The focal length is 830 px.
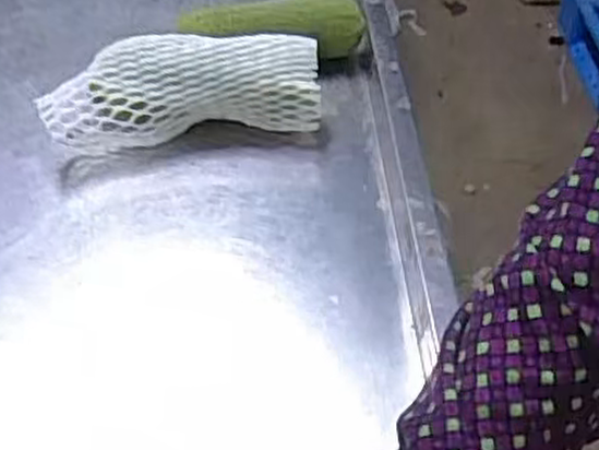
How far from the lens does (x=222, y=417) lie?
52.1 centimetres

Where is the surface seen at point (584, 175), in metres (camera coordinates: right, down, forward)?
(0.127, -0.022, 0.362)

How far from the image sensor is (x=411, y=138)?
682mm

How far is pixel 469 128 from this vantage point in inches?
78.61

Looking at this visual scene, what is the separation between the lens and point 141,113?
27.48 inches

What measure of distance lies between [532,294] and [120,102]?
435 millimetres

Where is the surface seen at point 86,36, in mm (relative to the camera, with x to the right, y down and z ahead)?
(-193, -172, 833)

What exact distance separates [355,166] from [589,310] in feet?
1.245

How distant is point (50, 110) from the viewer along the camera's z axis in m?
0.685

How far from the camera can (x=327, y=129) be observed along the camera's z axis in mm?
745

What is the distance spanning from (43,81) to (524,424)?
573mm

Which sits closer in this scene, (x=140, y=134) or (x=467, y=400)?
(x=467, y=400)

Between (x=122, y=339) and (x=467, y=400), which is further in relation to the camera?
(x=122, y=339)

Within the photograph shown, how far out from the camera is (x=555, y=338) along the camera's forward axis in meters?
0.347

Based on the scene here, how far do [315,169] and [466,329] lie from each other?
338 mm

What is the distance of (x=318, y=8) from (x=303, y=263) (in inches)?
11.05

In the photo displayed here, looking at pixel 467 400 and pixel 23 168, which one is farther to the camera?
pixel 23 168

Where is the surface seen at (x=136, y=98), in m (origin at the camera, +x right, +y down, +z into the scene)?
(-0.125, -0.097, 0.698)

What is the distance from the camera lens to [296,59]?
704 millimetres

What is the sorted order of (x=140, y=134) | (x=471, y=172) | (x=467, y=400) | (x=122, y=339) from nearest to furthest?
(x=467, y=400)
(x=122, y=339)
(x=140, y=134)
(x=471, y=172)

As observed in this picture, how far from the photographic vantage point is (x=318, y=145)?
0.728 meters

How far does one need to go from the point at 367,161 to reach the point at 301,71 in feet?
0.294

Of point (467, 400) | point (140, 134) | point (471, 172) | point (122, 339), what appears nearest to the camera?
point (467, 400)
